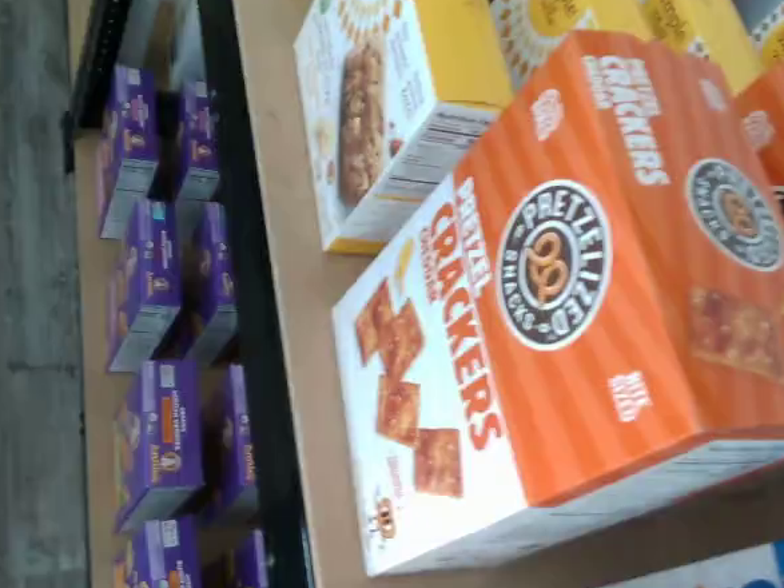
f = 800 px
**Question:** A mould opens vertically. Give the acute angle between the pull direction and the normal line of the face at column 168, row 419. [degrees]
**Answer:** Approx. 1 degree

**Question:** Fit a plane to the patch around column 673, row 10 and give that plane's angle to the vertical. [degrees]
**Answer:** Approx. 4 degrees

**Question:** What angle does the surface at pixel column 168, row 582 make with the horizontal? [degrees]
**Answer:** Approx. 1 degree

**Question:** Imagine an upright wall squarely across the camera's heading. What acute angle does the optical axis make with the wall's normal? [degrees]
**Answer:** Approx. 52 degrees

